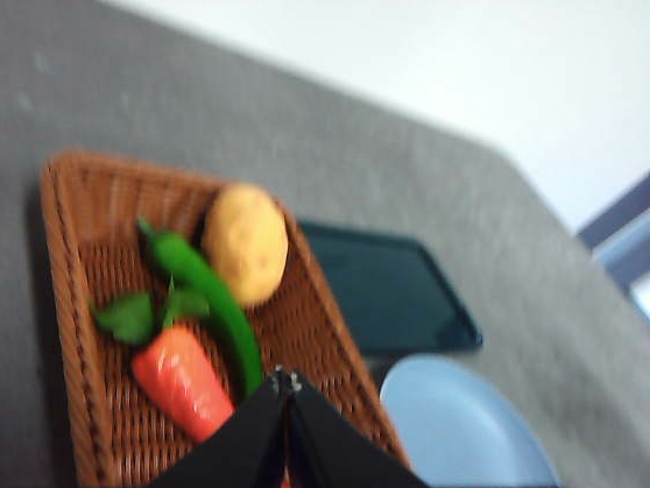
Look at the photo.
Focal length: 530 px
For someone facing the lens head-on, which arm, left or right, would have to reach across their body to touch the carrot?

left

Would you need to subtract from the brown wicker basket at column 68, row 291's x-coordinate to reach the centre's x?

no

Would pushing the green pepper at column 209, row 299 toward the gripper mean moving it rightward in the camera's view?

yes

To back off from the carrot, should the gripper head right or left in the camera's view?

right

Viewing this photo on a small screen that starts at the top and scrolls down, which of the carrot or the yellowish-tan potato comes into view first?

the yellowish-tan potato

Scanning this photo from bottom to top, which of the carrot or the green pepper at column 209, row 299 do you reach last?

the green pepper

